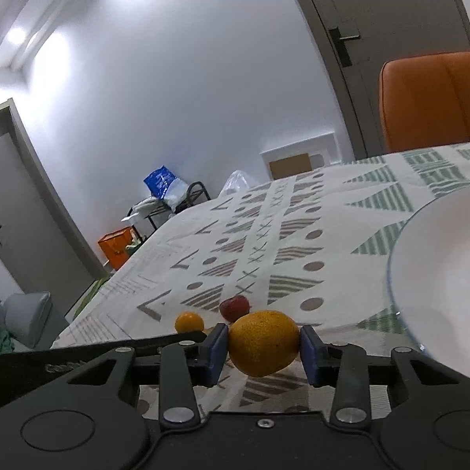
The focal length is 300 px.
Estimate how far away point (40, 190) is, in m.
2.050
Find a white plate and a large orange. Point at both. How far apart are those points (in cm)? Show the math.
White plate: at (446, 252), depth ≈ 18.6 cm
Large orange: at (263, 343), depth ≈ 12.0 cm
Offset in the image plane ≈ 13.9 cm
Depth offset = 18.6 − 12.0 = 6.6 cm
Total distance = √(offset in the image plane² + depth offset²) = √(13.9² + 6.6²) = 15.4 cm
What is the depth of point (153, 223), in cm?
208.6
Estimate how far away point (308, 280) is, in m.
0.248
